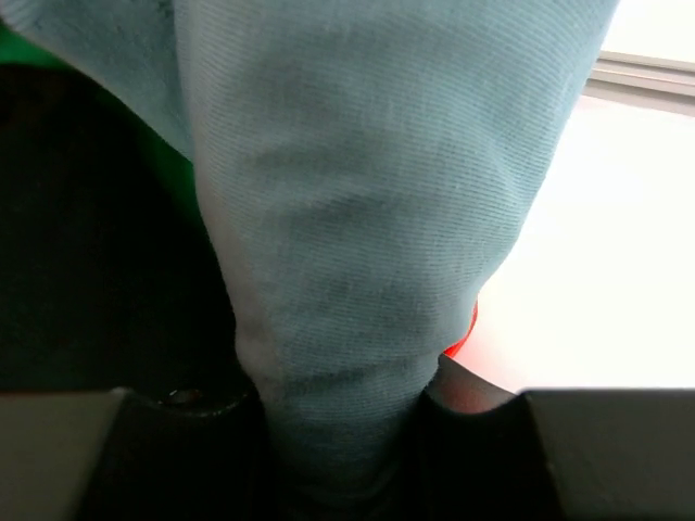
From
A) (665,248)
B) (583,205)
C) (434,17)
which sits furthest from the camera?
(583,205)

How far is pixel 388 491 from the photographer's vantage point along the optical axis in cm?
7.6

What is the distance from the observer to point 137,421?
0.111 ft

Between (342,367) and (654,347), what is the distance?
280 mm

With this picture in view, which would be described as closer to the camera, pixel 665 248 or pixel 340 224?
pixel 340 224

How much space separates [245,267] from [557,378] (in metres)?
0.266

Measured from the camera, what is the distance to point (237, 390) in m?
0.080

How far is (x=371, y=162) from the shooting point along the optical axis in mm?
72

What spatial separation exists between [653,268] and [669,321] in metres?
0.042

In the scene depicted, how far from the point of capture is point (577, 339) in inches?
11.32

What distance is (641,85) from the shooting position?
380 millimetres

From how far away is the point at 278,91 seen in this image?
0.222 feet

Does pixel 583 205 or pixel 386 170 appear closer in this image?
pixel 386 170

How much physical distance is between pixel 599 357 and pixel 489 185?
0.255m

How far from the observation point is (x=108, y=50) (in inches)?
2.89

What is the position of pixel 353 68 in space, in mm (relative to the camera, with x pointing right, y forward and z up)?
(1, 67, 30)

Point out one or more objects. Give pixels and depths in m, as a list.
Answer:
- table [608, 304]: 0.295 m

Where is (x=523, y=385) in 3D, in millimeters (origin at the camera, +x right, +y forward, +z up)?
(118, 280, -83)
